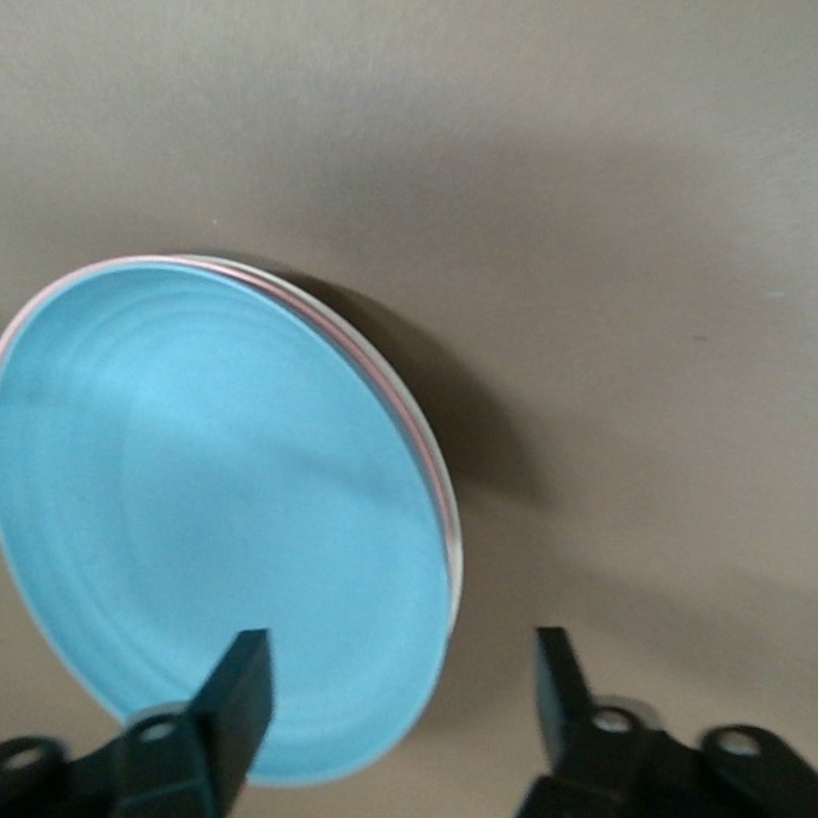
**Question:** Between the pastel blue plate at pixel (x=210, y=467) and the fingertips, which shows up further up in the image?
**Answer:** The pastel blue plate at pixel (x=210, y=467)

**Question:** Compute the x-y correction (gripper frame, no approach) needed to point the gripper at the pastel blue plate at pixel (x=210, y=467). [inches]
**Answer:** 3.2in to the left, 1.0in up

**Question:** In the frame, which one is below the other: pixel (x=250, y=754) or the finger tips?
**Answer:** Pixel (x=250, y=754)

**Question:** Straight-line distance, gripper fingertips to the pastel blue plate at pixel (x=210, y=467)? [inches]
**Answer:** Around 5.2in

